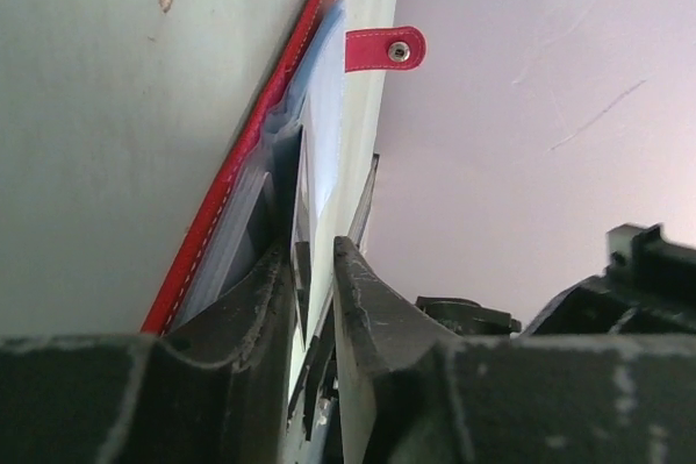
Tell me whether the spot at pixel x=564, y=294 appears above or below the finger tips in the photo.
The spot at pixel x=564, y=294 appears below the finger tips in the photo.
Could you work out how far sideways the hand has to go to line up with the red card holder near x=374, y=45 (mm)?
For the fingers to line up with the red card holder near x=374, y=45, the hand should shift 26 mm to the right.
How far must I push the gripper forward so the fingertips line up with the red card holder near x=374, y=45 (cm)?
Only counting the approach direction, the red card holder near x=374, y=45 is forward of the fingertip plane by 9.7 cm.
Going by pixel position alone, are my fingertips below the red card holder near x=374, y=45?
Yes.
